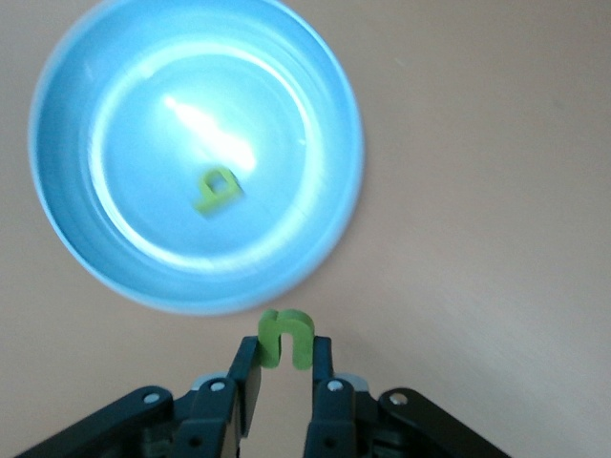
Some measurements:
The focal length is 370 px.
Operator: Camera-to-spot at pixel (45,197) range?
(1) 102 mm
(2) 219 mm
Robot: (2) 219 mm
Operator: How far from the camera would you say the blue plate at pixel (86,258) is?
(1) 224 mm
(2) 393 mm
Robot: (1) 224 mm
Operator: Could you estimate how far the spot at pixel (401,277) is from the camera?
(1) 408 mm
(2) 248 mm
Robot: (2) 248 mm
